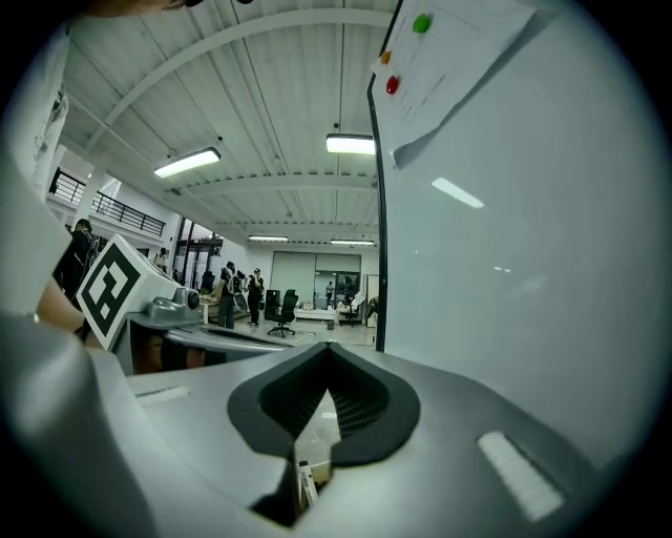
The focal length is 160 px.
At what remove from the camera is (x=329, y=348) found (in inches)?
3.86

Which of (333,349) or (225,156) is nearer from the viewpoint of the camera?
(333,349)

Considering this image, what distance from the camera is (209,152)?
1.219 meters

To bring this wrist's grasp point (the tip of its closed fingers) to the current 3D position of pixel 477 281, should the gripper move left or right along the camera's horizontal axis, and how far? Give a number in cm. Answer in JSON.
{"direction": "right", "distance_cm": 8.9}

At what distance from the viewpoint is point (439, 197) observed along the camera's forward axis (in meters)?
0.104

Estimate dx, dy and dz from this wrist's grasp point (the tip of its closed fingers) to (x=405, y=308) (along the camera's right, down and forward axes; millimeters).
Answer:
(78, -12, 39)

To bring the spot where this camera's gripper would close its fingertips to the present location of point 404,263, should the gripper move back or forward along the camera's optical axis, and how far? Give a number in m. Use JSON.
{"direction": "forward", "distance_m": 0.047}

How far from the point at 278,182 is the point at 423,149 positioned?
8.383ft

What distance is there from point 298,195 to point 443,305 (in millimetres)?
3063

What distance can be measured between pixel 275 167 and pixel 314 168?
22.69 inches

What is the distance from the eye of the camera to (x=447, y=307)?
3.67 inches

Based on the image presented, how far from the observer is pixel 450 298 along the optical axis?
0.091 meters

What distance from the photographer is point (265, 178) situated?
2.188m

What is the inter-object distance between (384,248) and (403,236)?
0.153 feet

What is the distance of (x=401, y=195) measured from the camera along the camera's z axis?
0.161 m

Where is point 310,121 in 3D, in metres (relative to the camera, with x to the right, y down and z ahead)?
(-0.242, -1.527, 1.314)

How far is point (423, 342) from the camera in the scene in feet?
0.369

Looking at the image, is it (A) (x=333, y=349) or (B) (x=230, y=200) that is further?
(B) (x=230, y=200)

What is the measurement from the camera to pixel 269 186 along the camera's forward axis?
219.2cm

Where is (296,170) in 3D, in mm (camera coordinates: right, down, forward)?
(-545, -1425, 2120)

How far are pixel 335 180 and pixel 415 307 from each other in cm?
244.6

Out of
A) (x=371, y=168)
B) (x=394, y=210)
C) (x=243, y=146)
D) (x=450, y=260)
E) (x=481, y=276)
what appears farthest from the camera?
(x=371, y=168)

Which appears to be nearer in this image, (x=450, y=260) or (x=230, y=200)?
(x=450, y=260)

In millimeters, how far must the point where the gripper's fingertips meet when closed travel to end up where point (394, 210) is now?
163

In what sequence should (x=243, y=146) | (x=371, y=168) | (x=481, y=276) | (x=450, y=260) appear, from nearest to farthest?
(x=481, y=276) < (x=450, y=260) < (x=243, y=146) < (x=371, y=168)

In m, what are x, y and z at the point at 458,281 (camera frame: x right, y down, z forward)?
(0.080, 0.009, 0.086)

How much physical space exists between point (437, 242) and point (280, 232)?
4.072m
